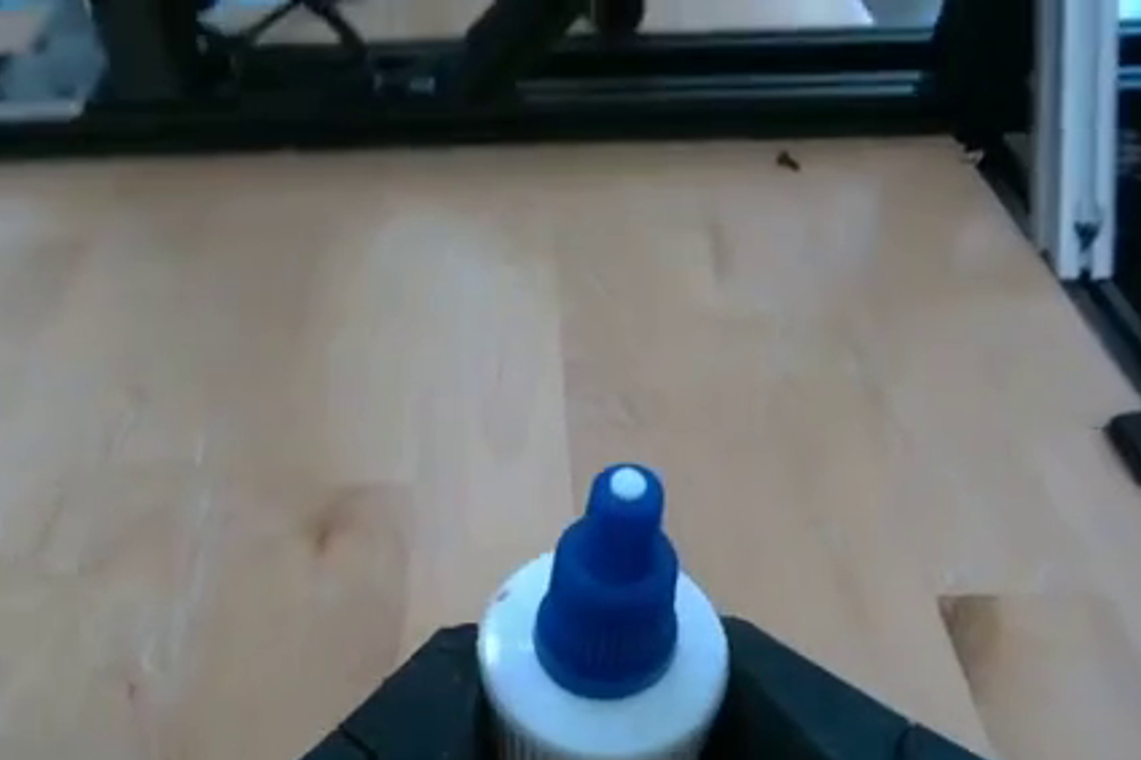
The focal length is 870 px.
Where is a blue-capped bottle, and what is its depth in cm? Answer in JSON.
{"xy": [600, 632], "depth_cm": 8.2}
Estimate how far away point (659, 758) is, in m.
0.08
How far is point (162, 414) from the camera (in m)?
0.29
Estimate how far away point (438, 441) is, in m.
0.28
